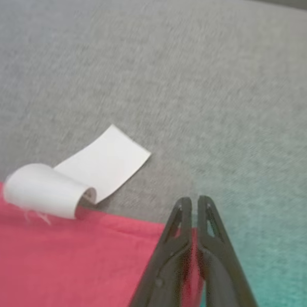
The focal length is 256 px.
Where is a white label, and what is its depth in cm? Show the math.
Pixel: (76, 182)
Opposite edges: (18, 206), (143, 148)
Apparent span = √((143 − 18)² + (206 − 148)²) = 138 px
Actual span ≈ 5.5 cm
Distance from the camera = focal length × actual span ÷ apparent span = 256 × 5.5 ÷ 138 = 10.2 cm
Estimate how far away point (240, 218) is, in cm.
10.8
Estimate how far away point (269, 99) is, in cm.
13.4
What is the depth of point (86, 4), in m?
0.163
